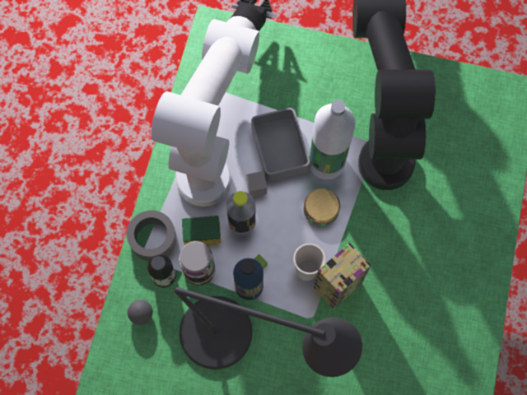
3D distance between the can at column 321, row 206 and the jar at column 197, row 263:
1 ft.
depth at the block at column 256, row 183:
6 ft.
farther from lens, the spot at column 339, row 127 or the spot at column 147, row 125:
The spot at column 147, row 125.
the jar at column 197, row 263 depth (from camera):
6 ft.
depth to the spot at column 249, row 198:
6 ft.
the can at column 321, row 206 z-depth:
6 ft.
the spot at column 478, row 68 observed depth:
7 ft.
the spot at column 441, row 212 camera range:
6 ft.
